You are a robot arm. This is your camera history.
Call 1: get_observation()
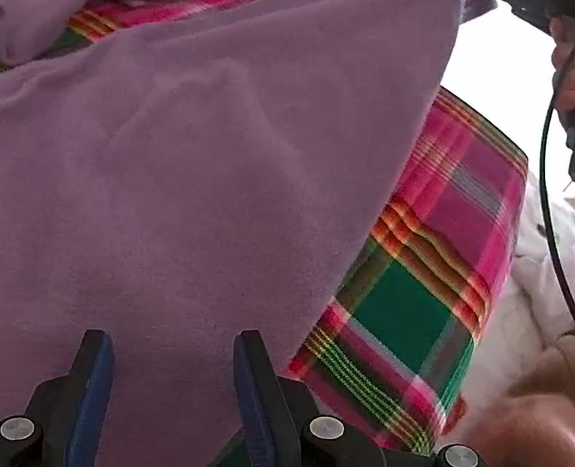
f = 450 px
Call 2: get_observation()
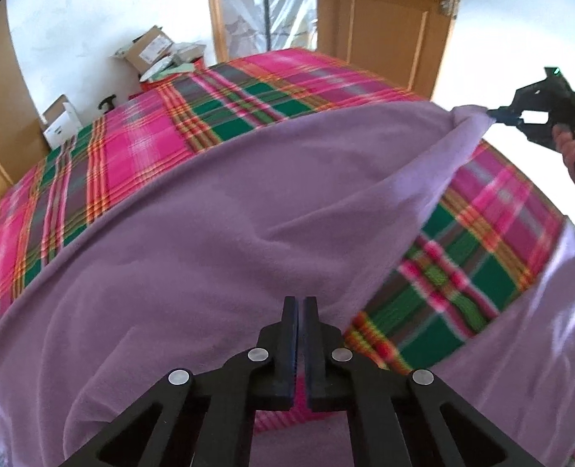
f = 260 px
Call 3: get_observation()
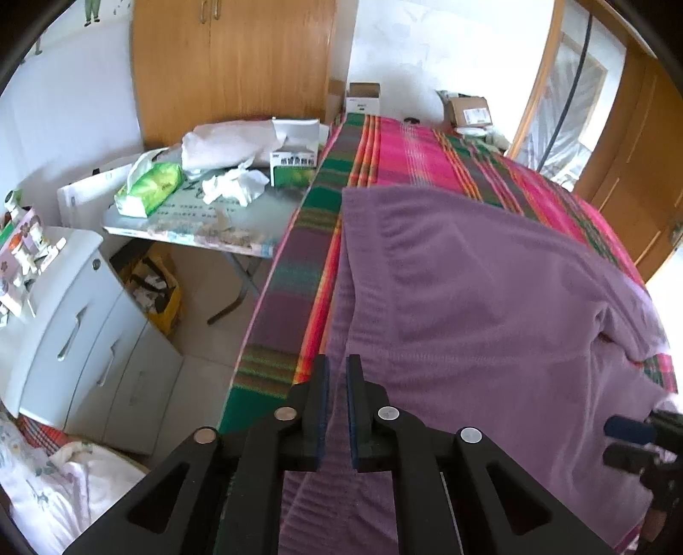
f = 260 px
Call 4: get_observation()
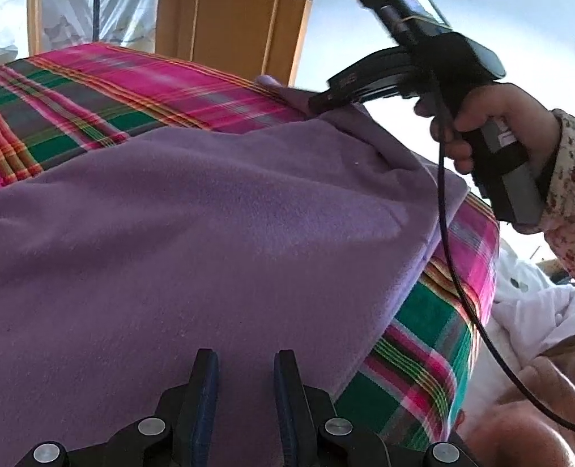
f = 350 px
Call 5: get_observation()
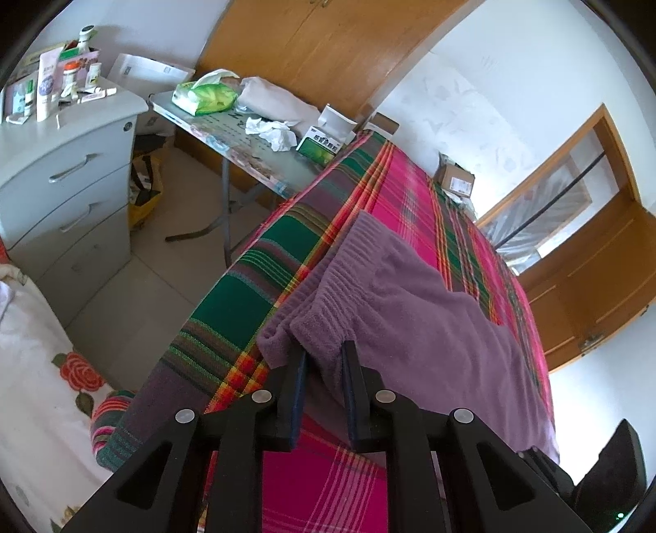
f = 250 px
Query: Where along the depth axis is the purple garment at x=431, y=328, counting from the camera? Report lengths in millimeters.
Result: Around 178mm.
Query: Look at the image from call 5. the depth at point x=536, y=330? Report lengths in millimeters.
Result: About 579mm.
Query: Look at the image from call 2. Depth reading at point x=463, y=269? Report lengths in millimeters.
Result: That's 144mm.
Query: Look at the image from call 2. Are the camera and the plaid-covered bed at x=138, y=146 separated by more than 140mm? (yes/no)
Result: yes
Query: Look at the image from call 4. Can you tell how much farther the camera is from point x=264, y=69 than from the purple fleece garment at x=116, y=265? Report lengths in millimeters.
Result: Looks like 1244mm.
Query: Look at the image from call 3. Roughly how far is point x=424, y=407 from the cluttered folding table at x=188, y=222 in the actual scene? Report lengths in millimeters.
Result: roughly 439mm
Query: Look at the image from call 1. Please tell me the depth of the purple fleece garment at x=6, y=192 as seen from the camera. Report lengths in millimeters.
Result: It's roughly 137mm from the lens.
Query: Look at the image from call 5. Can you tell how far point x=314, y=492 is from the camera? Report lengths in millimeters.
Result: That's 95mm.
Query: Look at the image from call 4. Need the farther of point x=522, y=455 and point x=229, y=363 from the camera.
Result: My answer is point x=522, y=455.
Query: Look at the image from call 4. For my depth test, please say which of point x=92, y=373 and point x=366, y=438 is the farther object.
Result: Point x=92, y=373 is more distant.
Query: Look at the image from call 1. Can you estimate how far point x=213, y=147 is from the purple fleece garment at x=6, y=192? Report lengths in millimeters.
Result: Just about 84mm.
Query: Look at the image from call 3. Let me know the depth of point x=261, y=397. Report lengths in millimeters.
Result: 133mm.
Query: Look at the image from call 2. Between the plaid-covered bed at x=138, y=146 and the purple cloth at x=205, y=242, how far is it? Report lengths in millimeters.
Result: Straight line: 180mm.
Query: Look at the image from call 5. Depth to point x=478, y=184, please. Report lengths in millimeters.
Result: The depth is 1299mm.
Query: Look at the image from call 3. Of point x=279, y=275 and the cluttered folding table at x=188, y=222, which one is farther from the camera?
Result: Farther: the cluttered folding table at x=188, y=222
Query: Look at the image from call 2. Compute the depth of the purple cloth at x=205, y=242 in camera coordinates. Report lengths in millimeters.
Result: Maybe 159mm.
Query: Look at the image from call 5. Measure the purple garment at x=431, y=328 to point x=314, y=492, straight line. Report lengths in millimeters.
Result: It's about 139mm.
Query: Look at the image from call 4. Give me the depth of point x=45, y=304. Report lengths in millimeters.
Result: 124mm or so.
